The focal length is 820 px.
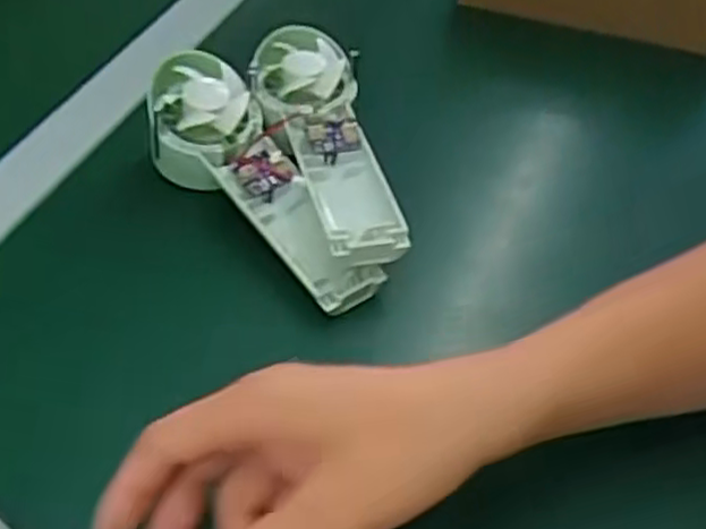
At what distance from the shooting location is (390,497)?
283mm

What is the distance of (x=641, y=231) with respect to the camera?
876mm

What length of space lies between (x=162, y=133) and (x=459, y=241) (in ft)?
1.28

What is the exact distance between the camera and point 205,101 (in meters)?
0.45

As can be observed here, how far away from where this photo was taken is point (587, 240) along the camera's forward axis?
866mm

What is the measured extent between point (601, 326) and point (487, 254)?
50.0 cm

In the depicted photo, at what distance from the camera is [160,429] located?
0.30 metres

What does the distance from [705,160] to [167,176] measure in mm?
587

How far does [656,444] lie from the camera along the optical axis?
368 millimetres

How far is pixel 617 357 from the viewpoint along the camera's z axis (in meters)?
0.32

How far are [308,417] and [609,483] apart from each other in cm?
16.1

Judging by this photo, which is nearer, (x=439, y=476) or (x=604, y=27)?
(x=439, y=476)

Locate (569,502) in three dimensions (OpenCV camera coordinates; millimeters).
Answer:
(96, 105, 363)

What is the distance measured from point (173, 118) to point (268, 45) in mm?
75

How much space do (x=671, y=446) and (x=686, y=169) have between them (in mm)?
532

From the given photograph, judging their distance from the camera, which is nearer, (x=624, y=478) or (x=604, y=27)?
(x=624, y=478)

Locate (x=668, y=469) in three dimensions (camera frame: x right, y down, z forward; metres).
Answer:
(0.142, 0.093, 0.372)

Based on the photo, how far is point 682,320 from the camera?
0.34m

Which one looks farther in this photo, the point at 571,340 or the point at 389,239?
the point at 389,239

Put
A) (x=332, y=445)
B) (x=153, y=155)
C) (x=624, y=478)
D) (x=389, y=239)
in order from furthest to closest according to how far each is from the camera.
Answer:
(x=153, y=155), (x=389, y=239), (x=624, y=478), (x=332, y=445)

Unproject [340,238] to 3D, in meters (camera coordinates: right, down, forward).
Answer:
(-0.006, -0.013, 0.407)

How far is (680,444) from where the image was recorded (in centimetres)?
37.1

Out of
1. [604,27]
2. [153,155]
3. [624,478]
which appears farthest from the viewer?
[604,27]
